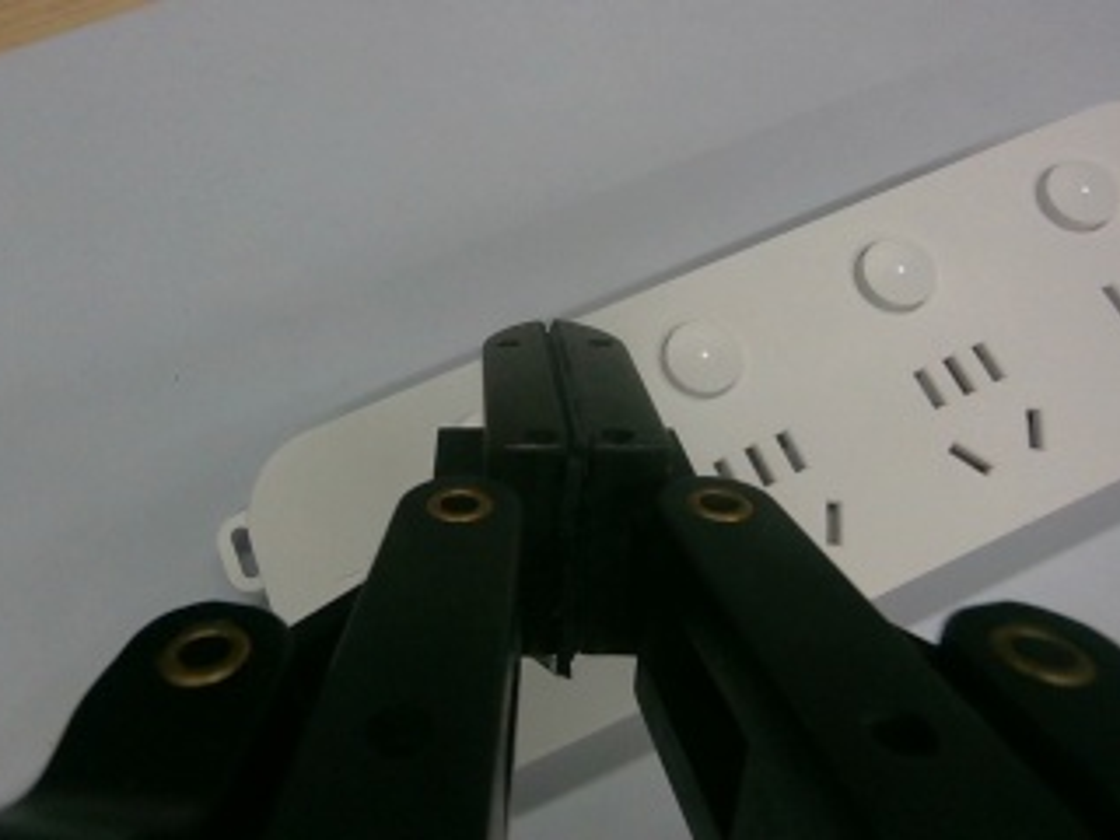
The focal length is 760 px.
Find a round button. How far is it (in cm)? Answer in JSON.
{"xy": [1079, 187], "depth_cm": 15.0}
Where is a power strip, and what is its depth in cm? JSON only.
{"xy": [953, 355], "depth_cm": 14.1}
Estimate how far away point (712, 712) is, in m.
0.07
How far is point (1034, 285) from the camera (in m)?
0.14
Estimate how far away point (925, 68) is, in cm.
19.9
